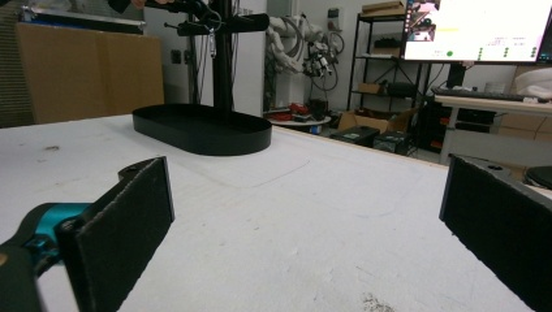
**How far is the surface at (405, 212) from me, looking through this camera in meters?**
0.27 m

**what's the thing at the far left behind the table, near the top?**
It's a big brown panel or box that looks like cardboard.

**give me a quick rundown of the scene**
It's a cluttered lab or workshop seen over a white tabletop, with two dark gripper fingers in the foreground. A black oval tray-like object sits toward the back of the table. Behind it there's a robot arm, a shelving rack and a second desk.

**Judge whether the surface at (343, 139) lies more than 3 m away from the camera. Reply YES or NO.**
NO

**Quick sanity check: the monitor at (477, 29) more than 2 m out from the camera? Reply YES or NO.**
NO

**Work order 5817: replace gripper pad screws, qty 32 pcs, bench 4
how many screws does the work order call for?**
It calls for 32 pcs.

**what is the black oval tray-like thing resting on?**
It's resting on the white tabletop.

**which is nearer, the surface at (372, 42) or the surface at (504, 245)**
the surface at (504, 245)

